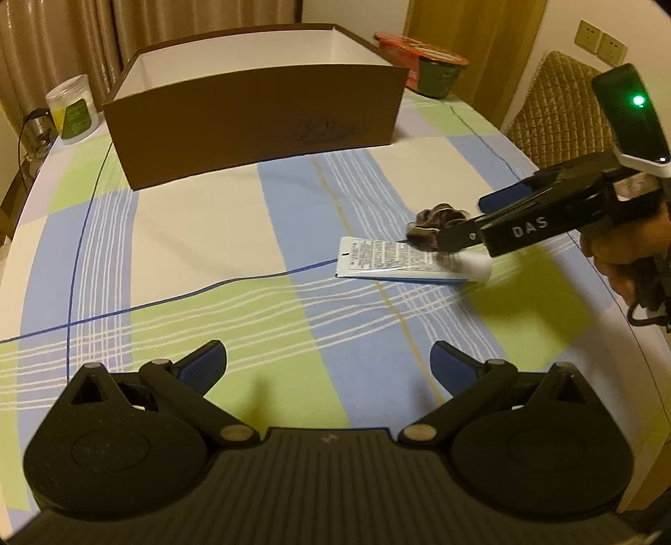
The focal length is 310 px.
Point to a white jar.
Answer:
(74, 109)

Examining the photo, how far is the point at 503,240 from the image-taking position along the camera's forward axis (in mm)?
161

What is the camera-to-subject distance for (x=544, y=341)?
0.243m

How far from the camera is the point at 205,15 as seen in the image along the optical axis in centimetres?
92.8

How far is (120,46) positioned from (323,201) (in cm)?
132.0

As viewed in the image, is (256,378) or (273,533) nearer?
(273,533)

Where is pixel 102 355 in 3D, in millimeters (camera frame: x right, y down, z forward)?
(-187, 72, 201)

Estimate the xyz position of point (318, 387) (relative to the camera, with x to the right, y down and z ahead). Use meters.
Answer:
(-0.008, 0.085, 0.211)

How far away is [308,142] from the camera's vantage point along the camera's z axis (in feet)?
1.158

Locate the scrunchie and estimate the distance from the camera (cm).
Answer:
(436, 218), 26.1 cm

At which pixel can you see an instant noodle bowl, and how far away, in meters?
[436,71], 0.458 meters

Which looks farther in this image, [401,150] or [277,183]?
[401,150]

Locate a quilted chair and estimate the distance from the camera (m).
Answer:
(558, 113), 0.636 m

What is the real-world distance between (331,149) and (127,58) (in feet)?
4.050

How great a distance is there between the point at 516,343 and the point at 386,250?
0.487ft

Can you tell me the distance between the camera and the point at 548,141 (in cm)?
69.9

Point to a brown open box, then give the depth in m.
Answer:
[252, 122], 0.304 m

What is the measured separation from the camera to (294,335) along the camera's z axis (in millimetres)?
234

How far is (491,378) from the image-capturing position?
81mm

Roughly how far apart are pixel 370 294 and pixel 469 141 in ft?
1.127

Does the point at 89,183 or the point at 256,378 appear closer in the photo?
the point at 256,378

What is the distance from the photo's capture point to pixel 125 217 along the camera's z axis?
0.285 metres
